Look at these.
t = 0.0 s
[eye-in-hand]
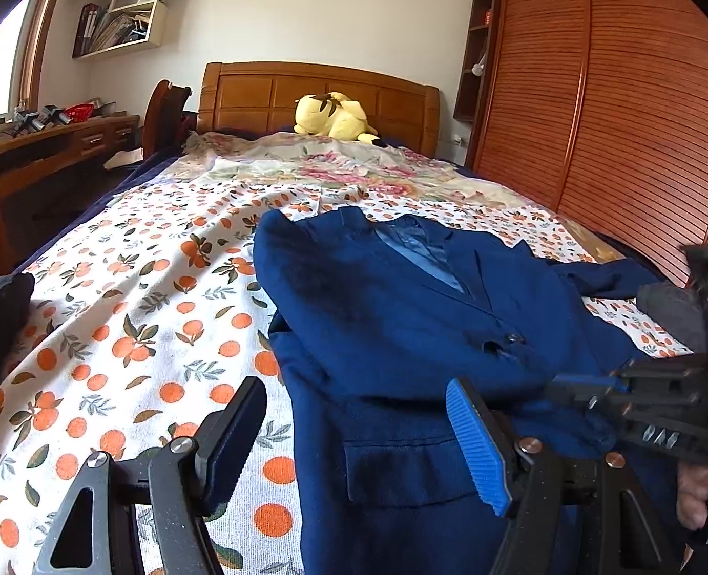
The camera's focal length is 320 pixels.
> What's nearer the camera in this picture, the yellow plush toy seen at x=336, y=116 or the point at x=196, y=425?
The point at x=196, y=425
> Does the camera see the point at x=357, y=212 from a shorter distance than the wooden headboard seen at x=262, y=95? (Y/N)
Y
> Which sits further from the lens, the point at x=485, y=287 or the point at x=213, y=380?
The point at x=485, y=287
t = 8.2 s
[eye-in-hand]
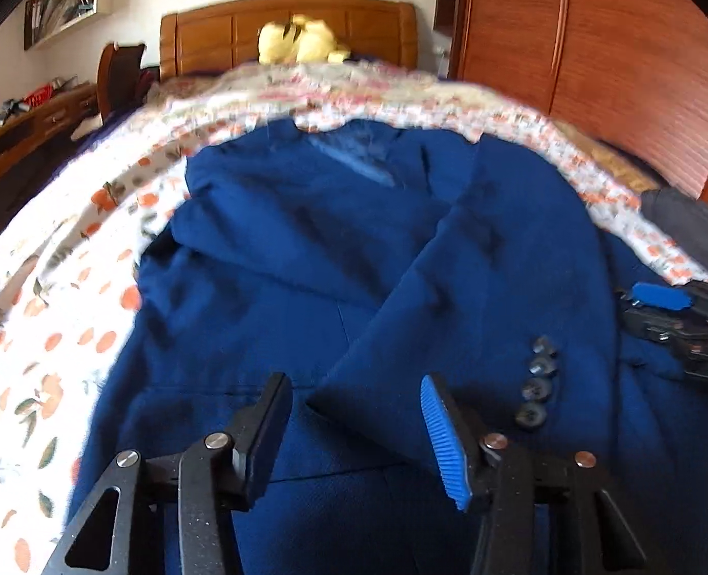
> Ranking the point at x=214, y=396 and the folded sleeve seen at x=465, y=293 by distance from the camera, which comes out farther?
The folded sleeve seen at x=465, y=293
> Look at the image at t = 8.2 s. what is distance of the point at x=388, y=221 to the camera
25.1 cm
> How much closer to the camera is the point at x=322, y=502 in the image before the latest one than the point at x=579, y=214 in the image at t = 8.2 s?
11.4 cm
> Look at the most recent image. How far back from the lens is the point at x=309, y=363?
14.4 cm
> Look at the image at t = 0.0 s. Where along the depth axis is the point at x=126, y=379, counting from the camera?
18.9 cm
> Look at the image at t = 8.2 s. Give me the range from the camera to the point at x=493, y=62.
106.5 cm
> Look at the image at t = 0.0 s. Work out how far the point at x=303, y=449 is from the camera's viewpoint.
15.5 cm
